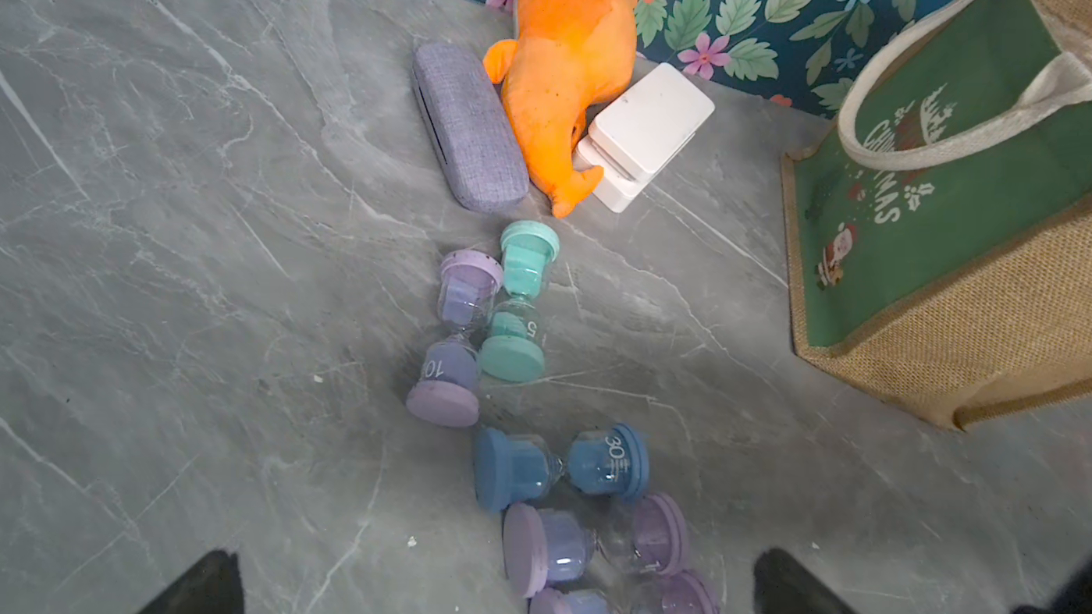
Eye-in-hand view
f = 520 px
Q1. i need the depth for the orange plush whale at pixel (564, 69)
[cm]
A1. Looks like 42.8 cm.

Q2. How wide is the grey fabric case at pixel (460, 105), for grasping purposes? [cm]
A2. roughly 6.2 cm

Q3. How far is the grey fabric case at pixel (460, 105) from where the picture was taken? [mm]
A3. I'd estimate 408 mm.

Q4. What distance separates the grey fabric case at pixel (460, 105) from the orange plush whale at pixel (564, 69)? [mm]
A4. That's roughly 92 mm.

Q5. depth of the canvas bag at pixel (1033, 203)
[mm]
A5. Its depth is about 313 mm.

